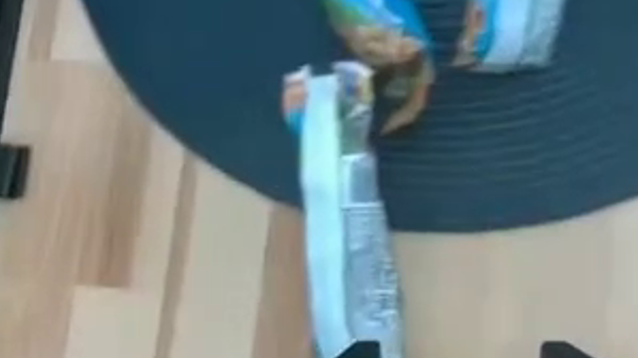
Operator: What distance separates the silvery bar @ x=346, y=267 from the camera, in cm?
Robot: 24.6 cm
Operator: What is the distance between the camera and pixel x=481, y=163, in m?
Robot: 0.260 m
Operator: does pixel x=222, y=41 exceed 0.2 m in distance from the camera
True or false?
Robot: true
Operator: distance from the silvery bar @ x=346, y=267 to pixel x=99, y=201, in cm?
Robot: 12.9 cm
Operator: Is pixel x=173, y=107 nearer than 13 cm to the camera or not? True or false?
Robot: false
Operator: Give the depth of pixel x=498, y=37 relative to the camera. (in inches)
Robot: 9.4 in
